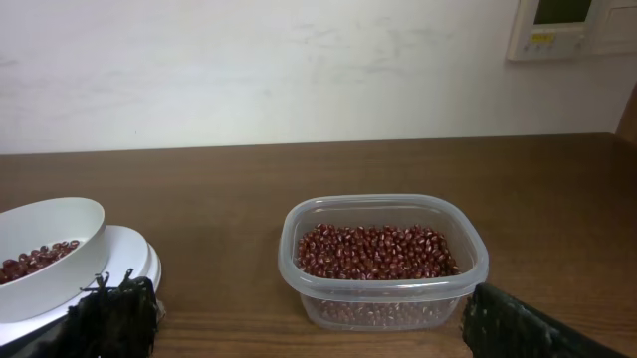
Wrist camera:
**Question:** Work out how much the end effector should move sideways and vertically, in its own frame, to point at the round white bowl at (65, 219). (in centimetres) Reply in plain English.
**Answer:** To center the round white bowl at (65, 219) on the tool axis, the gripper moves 25.0 cm to the left and 9.7 cm down.

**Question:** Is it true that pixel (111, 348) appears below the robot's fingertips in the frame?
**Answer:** Yes.

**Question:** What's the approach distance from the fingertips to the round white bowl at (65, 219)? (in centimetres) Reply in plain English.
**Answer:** 19.8 cm forward.

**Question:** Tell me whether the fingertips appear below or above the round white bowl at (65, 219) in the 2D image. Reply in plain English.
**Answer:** In the 2D image, the fingertips are below the round white bowl at (65, 219).

